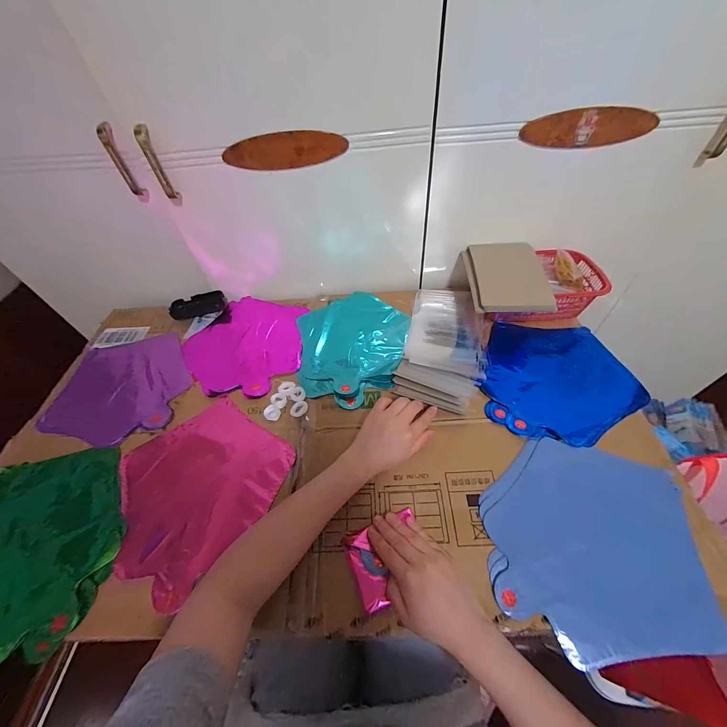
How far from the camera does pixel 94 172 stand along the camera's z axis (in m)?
0.825

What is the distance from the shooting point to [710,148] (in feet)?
1.614

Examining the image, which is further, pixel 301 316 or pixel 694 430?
pixel 694 430

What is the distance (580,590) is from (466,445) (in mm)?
200

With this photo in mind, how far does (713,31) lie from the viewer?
0.533 m

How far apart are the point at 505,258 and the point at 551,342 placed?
0.186m

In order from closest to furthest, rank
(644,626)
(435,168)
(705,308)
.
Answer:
(644,626), (435,168), (705,308)

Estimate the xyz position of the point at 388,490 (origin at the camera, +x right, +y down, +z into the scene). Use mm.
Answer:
(35, 174, 439)

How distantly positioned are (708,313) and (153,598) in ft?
5.088

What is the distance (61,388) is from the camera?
0.589m

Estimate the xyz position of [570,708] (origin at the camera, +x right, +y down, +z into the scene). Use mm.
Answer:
(195, 324, 301)

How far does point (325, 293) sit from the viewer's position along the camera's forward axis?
726 mm

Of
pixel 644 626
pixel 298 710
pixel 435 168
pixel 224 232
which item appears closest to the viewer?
pixel 644 626

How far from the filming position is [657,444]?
1.514ft

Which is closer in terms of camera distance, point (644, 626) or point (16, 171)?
point (644, 626)

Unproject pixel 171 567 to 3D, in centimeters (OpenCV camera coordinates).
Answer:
(-23.6, 25.0, 39.3)

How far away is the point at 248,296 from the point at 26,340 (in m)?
0.725

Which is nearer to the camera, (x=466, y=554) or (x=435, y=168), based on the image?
(x=466, y=554)

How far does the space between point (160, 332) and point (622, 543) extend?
32.80 inches

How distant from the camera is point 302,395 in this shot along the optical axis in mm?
528

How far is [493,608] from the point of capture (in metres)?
0.357

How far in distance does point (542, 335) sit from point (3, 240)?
1172 millimetres

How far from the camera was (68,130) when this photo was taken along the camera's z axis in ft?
2.505
